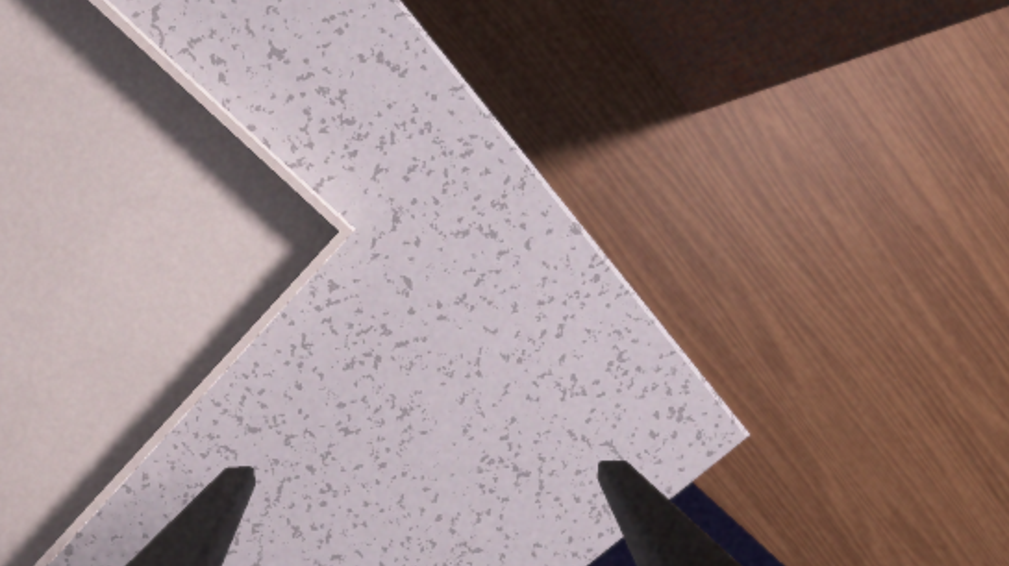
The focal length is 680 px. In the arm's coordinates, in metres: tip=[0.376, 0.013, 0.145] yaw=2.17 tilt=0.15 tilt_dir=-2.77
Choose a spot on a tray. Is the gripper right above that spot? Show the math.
Tray: pixel (15, 261)
Where the gripper would land: (415, 373)
Offset right in the image: about -0.129 m
Offset up in the image: about 0.042 m
Image right, in the arm's axes = (cos(yaw), sin(yaw)) = (cos(2.17), sin(2.17)) = (-0.564, 0.826)
Image up, in the arm's axes = (-sin(yaw), cos(yaw)) = (-0.826, -0.564)
Move = offset right * image right + offset up * image up = -0.129 * (-0.564, 0.826) + 0.042 * (-0.826, -0.564) = (0.038, -0.130) m
Target = tip + move = (0.376, 0.013) + (0.038, -0.130) = (0.414, -0.117) m
Distance to move = sqrt(0.038^2 + (-0.130)^2) = 0.135 m
Lined up (within 0.02 m)? 0.135 >= 0.02, so no
